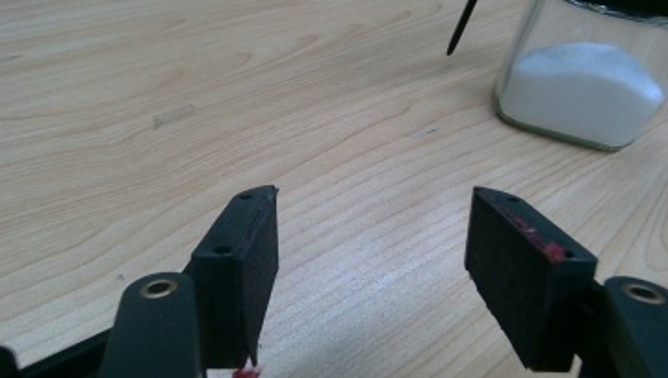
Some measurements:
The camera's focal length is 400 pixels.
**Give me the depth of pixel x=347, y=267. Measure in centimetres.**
Roughly 15 centimetres

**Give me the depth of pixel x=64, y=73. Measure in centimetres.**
Roughly 22 centimetres

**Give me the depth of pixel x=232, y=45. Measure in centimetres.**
Roughly 25 centimetres

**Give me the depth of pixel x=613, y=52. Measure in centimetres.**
Roughly 17 centimetres

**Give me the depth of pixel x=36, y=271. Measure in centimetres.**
Roughly 14 centimetres

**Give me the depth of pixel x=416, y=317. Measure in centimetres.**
Roughly 13 centimetres

